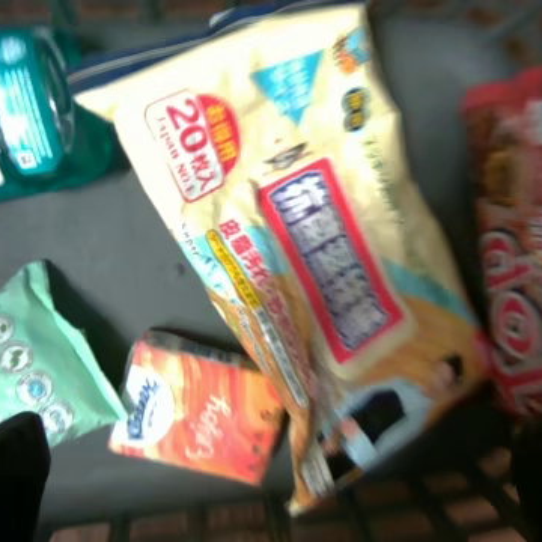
Q1. Relative to the green packet seen at (8, 366), is a leftward gripper move in the camera view a move away from or toward it?
A1. toward

Q2. To put a marker next to the green packet seen at (8, 366) on the side nearest the red printed snack packet seen at (523, 204), should it go on the left or right of the green packet seen at (8, 366) in the photo?
A2. right

Q3. Assuming x increases rightward, does the red printed snack packet seen at (523, 204) have a larger x-coordinate than the image's centre pixel?
A3. yes

